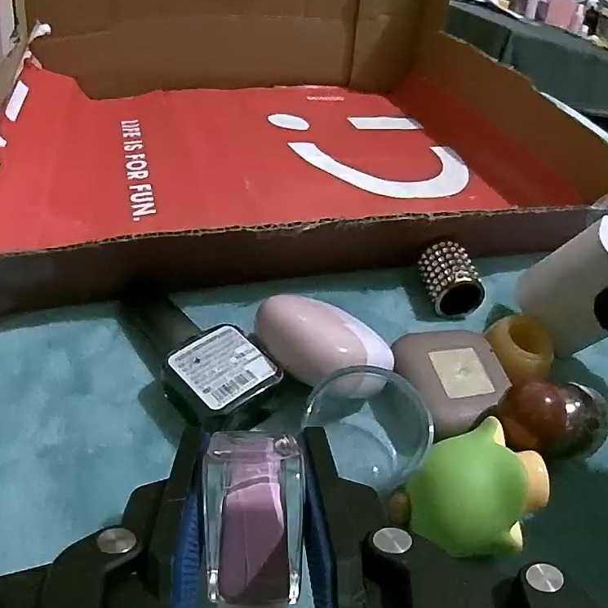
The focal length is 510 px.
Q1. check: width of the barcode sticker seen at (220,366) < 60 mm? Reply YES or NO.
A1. YES

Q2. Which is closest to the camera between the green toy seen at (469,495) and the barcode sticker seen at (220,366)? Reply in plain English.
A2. Checking the green toy seen at (469,495) against the barcode sticker seen at (220,366), the one with less depth is the green toy.

